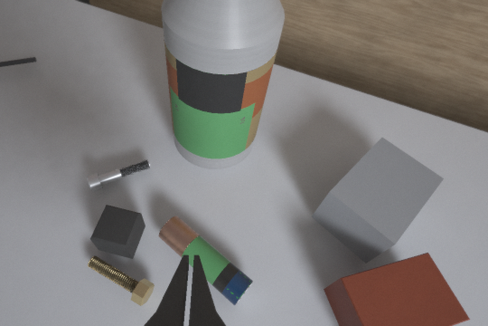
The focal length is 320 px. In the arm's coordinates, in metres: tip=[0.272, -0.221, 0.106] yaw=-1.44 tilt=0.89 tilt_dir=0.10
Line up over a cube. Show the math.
Cube: at (118, 231)
Going straight down, the gripper lands at: (192, 287)
Error right in the image ≈ -0.046 m
Error up in the image ≈ 0.028 m
Image right, in the arm's axes = (cos(yaw), sin(yaw)) = (cos(-1.44), sin(-1.44)) = (0.130, -0.991)
Image up, in the arm's axes = (-sin(yaw), cos(yaw)) = (0.991, 0.130)
Move = error right · image right + error up · image up = -0.046 · (0.130, -0.991) + 0.028 · (0.991, 0.130) = (0.022, 0.049) m
New position = tip + move = (0.272, -0.221) + (0.022, 0.049) = (0.294, -0.172) m
Length of the move = √(0.022² + 0.049²) = 0.054 m
Already lined up (within 0.02 m)? 0.054 ≥ 0.02, so no
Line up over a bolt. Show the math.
Bolt: at (123, 279)
Going straight down, the gripper lands at: (192, 287)
Error right in the image ≈ -0.042 m
Error up in the image ≈ 0.003 m
Image right, in the arm's axes = (cos(yaw), sin(yaw)) = (cos(-1.44), sin(-1.44)) = (0.130, -0.991)
Image up, in the arm's axes = (-sin(yaw), cos(yaw)) = (0.991, 0.130)
Move = error right · image right + error up · image up = -0.042 · (0.130, -0.991) + 0.003 · (0.991, 0.130) = (-0.002, 0.042) m
New position = tip + move = (0.272, -0.221) + (-0.002, 0.042) = (0.270, -0.179) m
Length of the move = √((-0.002)² + 0.042²) = 0.042 m
Already lined up (within 0.02 m)? 0.042 ≥ 0.02, so no
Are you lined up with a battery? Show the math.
Battery: at (210, 259)
Going straight down, the gripper lands at: (192, 287)
Error right in the image ≈ 0.011 m
Error up in the image ≈ 0.013 m
Image right, in the arm's axes = (cos(yaw), sin(yaw)) = (cos(-1.44), sin(-1.44)) = (0.130, -0.991)
Image up, in the arm's axes = (-sin(yaw), cos(yaw)) = (0.991, 0.130)
Move = error right · image right + error up · image up = 0.011 · (0.130, -0.991) + 0.013 · (0.991, 0.130) = (0.014, -0.009) m
New position = tip + move = (0.272, -0.221) + (0.014, -0.009) = (0.286, -0.230) m
Length of the move = √(0.014² + (-0.009)²) = 0.017 m
Lined up (within 0.02 m)? 0.017 < 0.02, so yes
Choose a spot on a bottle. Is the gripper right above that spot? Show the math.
Bottle: at (218, 75)
Going straight down, the gripper lands at: (192, 287)
Error right in the image ≈ 0.014 m
Error up in the image ≈ 0.088 m
Image right, in the arm's axes = (cos(yaw), sin(yaw)) = (cos(-1.44), sin(-1.44)) = (0.130, -0.991)
Image up, in the arm's axes = (-sin(yaw), cos(yaw)) = (0.991, 0.130)
Move = error right · image right + error up · image up = 0.014 · (0.130, -0.991) + 0.088 · (0.991, 0.130) = (0.089, -0.002) m
New position = tip + move = (0.272, -0.221) + (0.089, -0.002) = (0.361, -0.223) m
Length of the move = √(0.089² + (-0.002)²) = 0.089 m
Lined up (within 0.02 m)? 0.089 ≥ 0.02, so no
